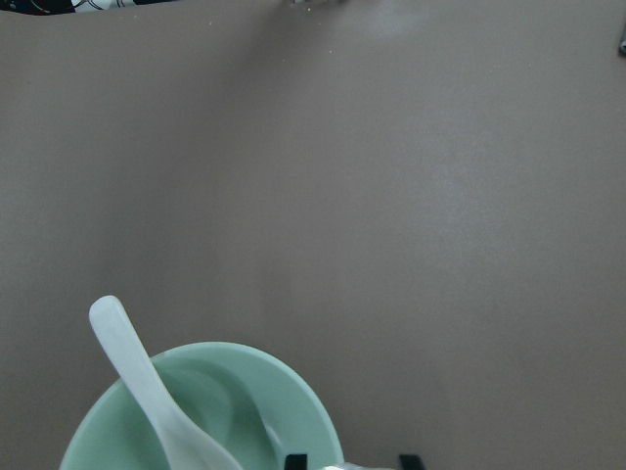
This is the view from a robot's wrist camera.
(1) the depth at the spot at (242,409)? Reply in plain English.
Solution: That's 25.3 cm.
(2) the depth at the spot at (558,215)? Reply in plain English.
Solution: That's 31.5 cm.
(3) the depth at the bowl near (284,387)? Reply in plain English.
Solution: That's 22.9 cm.
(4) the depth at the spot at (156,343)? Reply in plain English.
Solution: That's 29.5 cm.
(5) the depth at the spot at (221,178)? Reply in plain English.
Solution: That's 35.4 cm.
